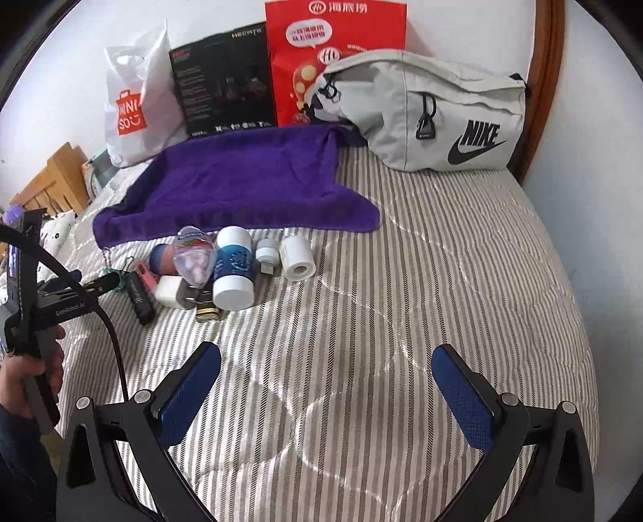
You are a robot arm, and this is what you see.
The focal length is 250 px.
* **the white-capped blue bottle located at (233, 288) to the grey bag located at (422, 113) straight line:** 30.1 cm
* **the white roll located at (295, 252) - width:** 2.8 cm
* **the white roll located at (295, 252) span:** 4.1 cm
